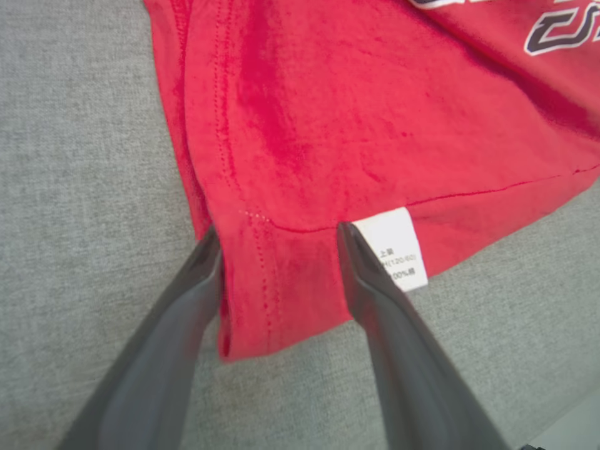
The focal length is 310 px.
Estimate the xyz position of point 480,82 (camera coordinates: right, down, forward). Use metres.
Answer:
(0.095, -0.075, 0.163)

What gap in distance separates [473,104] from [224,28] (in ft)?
0.42

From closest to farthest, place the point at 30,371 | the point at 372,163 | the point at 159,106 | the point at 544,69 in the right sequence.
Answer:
the point at 30,371
the point at 159,106
the point at 372,163
the point at 544,69

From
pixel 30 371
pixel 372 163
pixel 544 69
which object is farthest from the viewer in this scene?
pixel 544 69

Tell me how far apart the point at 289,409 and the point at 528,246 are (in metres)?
0.15

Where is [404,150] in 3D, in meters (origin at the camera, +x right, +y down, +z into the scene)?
(0.048, -0.035, 0.144)

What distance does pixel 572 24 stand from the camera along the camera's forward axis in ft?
0.54

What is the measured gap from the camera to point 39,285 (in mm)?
89

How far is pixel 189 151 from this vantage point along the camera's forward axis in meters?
0.11

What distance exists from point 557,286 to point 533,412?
6.8 centimetres

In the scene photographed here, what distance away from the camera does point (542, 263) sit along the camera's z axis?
170 millimetres

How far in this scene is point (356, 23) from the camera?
145mm

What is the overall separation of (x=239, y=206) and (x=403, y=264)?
6.7 cm

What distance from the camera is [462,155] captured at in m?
0.15

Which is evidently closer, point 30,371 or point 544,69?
point 30,371

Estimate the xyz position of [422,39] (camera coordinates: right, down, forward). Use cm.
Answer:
(6.2, -9.4, 15.5)

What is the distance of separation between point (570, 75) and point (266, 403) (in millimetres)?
237

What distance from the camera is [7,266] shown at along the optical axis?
0.284 feet

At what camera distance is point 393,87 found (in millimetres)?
149

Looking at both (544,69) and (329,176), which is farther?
(544,69)

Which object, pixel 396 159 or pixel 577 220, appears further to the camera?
pixel 577 220

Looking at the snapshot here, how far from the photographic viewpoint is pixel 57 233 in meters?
0.09
